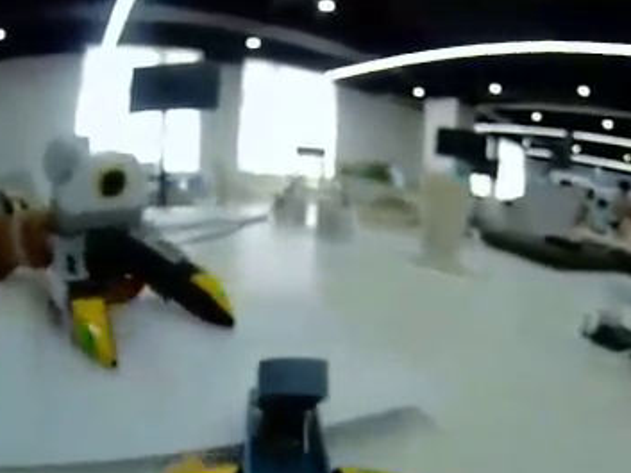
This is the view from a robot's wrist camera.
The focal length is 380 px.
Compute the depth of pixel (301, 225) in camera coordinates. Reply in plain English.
I'd say 0.82 meters.
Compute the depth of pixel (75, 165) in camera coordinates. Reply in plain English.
I'd say 0.24 meters.
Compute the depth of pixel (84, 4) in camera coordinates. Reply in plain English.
I'd say 3.00 meters.
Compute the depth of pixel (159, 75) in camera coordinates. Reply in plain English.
I'd say 2.21 meters.
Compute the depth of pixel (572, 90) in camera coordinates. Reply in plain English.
I'd say 4.47 meters.
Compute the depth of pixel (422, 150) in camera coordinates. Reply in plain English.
I'd say 6.68 meters.
